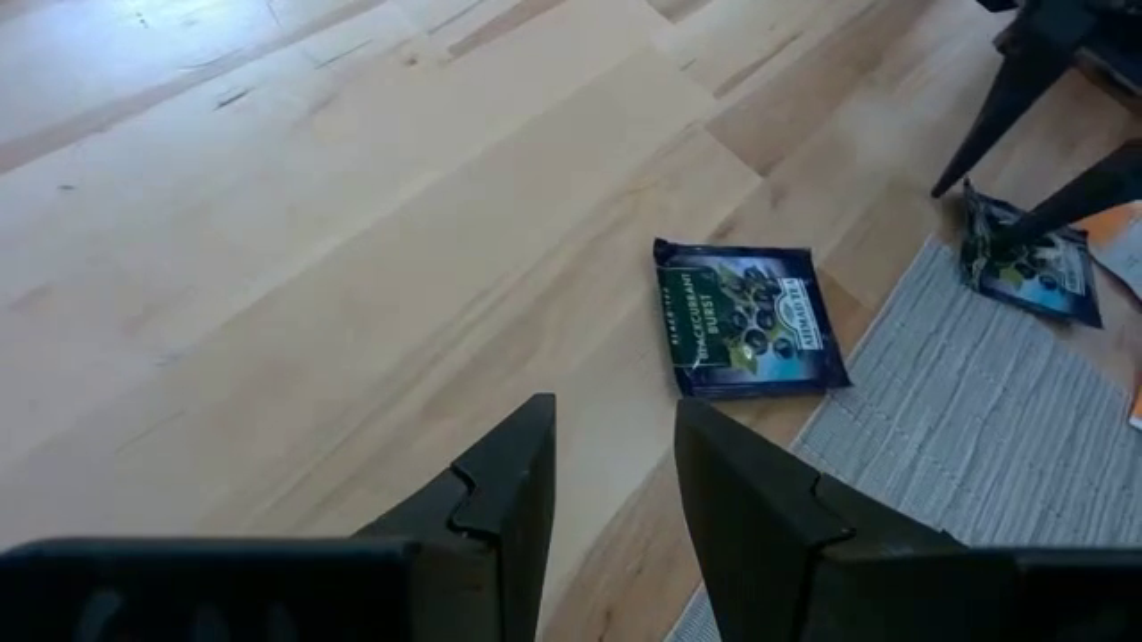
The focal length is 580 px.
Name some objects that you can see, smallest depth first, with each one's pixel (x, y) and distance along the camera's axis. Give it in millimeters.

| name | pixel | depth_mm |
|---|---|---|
| dark blue tea packet | [741, 321] | 226 |
| gray woven placemat | [964, 414] | 239 |

